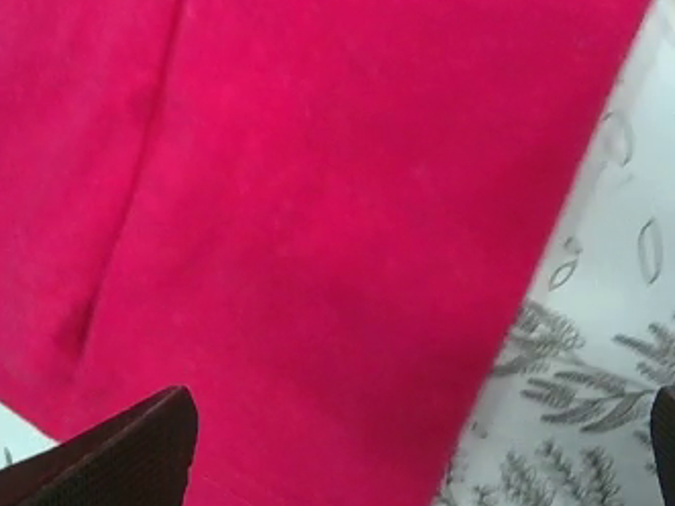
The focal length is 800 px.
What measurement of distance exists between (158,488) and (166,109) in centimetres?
11.0

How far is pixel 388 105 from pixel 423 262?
3.6 centimetres

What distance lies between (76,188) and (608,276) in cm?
14.1

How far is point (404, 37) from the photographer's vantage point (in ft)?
0.584

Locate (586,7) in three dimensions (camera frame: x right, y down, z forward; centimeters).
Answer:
(5.0, -5.0, 16.0)

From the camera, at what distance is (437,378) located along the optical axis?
0.617ft

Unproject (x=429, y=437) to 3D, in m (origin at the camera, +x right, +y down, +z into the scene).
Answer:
(0.022, 0.045, 0.192)

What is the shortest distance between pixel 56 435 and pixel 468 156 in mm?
156

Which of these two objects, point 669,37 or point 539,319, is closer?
point 669,37

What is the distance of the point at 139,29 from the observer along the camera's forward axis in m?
0.209

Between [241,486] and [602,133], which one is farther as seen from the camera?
[241,486]

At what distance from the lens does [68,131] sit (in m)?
0.223

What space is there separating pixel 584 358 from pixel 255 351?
8.4cm

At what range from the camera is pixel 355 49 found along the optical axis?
18.4 cm

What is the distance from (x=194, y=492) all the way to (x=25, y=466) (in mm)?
127

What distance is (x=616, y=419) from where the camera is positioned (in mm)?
171

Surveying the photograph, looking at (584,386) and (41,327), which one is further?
(41,327)

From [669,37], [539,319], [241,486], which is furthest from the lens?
[241,486]

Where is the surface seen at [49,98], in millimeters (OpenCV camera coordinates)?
(-76, -41, 225)

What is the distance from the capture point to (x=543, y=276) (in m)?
0.174

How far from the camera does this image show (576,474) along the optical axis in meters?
0.177

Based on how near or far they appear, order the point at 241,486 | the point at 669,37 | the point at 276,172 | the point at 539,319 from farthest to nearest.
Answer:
the point at 241,486 → the point at 276,172 → the point at 539,319 → the point at 669,37

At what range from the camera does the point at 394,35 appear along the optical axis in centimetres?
17.9
